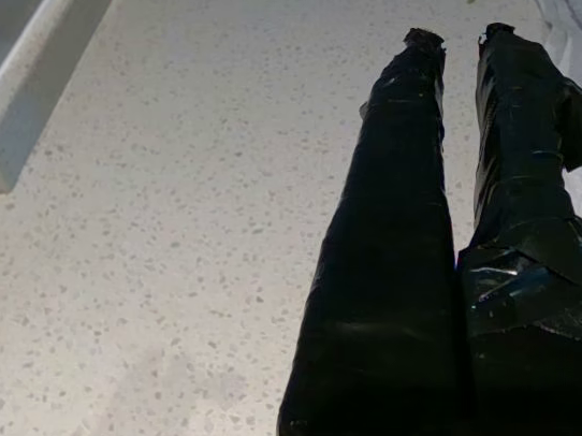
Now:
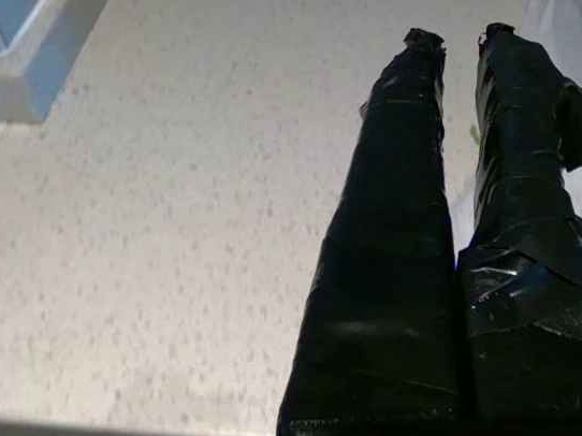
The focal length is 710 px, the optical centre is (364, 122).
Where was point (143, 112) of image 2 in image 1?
[121, 178]
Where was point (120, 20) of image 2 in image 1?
[100, 70]
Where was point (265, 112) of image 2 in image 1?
[256, 178]
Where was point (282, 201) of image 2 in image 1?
[273, 286]
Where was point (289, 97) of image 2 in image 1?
[282, 159]
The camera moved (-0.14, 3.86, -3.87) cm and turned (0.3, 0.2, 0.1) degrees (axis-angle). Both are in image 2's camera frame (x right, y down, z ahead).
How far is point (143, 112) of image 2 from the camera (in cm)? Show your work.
Same point in image 1: (121, 178)
Lens distortion: small
With the camera's turn undone = (121, 178) rotated by (-0.3, -0.2, -0.1) degrees = (118, 182)
Disparity in y = 182 - 112 = 70 px
Pixels from centre = 182 - 122 = 60 px
Depth = (focal length * move down - pixels from centre * move ahead) / disparity = (710 * 3.86 - 60 * (-3.87)) / 70 = (2740.6 - (-232.2)) / 70 = 2972.8 / 70 = 42.5 cm
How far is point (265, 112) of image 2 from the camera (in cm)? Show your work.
Same point in image 1: (256, 178)
Lens distortion: small
With the camera's turn undone = (256, 178) rotated by (-0.3, -0.2, -0.1) degrees = (254, 182)
Disparity in y = 182 - 112 = 70 px
Pixels from centre = 182 - 122 = 60 px
Depth = (focal length * move down - pixels from centre * move ahead) / disparity = (710 * 3.86 - 60 * (-3.87)) / 70 = (2740.6 - (-232.2)) / 70 = 2972.8 / 70 = 42.5 cm
